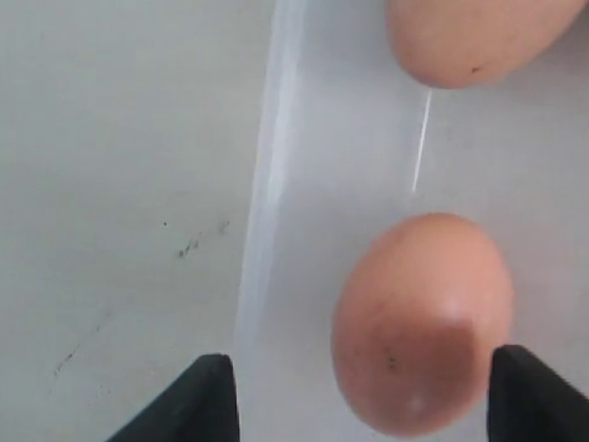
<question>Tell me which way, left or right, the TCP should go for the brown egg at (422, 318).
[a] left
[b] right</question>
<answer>b</answer>
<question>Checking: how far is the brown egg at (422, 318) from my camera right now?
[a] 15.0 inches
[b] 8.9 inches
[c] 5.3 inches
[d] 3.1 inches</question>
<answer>c</answer>
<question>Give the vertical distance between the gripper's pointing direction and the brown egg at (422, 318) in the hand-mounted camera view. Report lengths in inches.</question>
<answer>up: 0.3 inches</answer>
